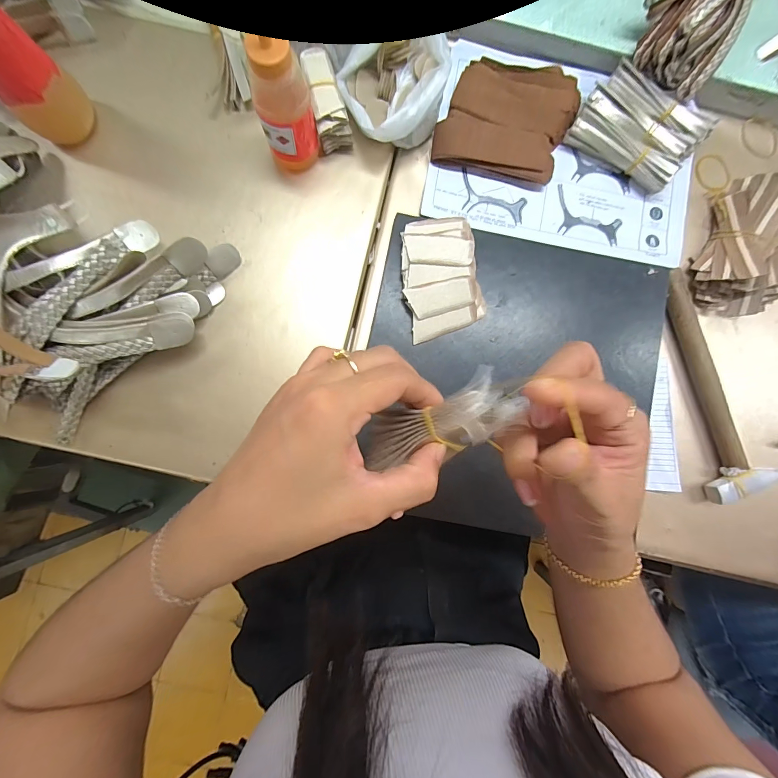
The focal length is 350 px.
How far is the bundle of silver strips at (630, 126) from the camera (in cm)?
38.8
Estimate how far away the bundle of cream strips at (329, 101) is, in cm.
36.4
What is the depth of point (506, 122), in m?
0.37
